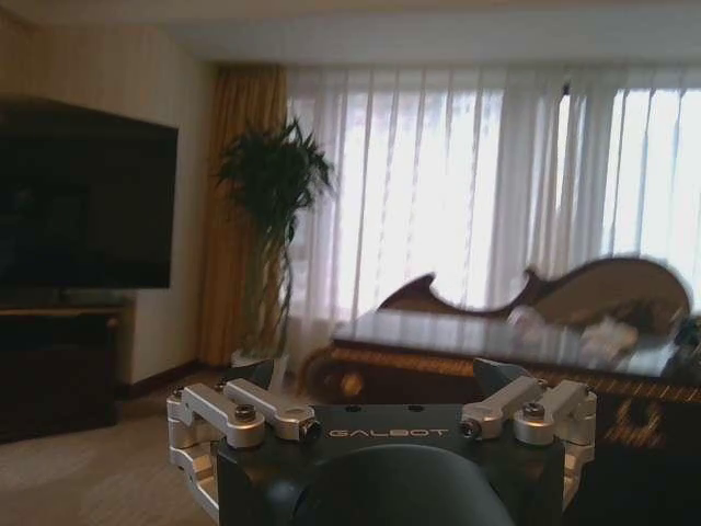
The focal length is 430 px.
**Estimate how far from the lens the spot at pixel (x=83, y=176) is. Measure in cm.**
It's about 213.1 cm away.

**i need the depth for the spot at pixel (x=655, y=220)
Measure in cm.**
About 280.2 cm.

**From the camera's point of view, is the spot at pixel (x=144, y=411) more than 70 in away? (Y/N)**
Y

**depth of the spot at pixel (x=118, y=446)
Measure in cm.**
Close to 201.4 cm.

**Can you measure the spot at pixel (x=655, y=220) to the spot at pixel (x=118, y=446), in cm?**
Close to 338.1 cm.

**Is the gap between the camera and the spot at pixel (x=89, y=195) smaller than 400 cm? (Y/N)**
Y

